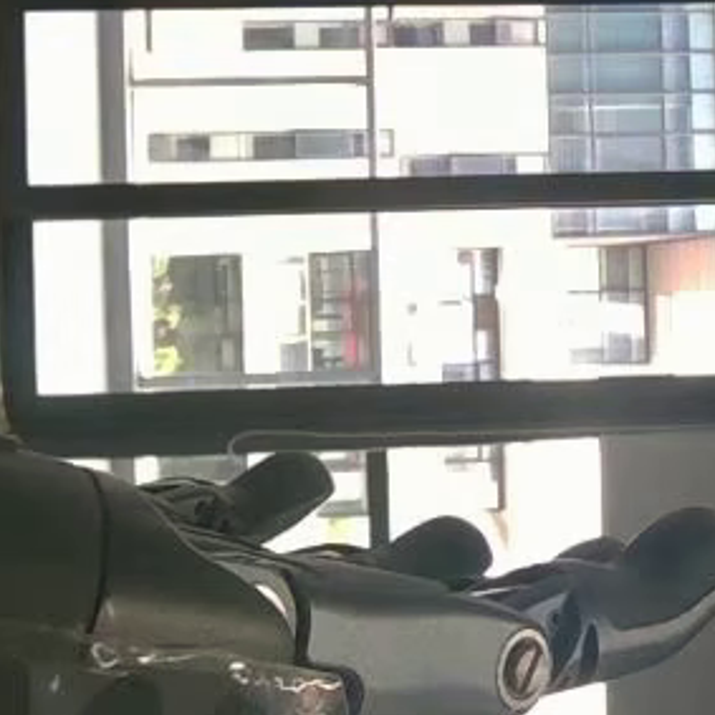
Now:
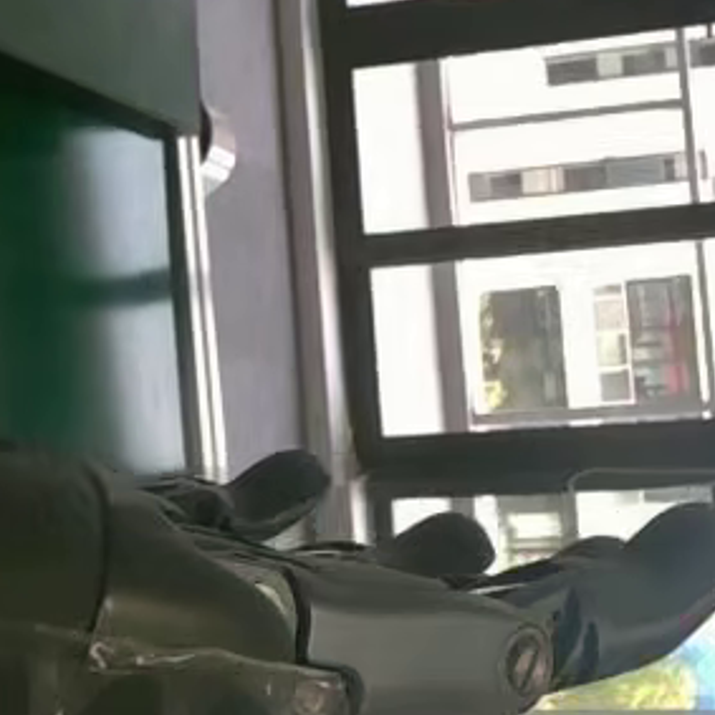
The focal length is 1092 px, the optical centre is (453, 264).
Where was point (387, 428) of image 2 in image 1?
[43, 387]
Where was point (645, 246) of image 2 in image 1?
[322, 217]
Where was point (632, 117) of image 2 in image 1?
[322, 90]
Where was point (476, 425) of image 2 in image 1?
[141, 387]
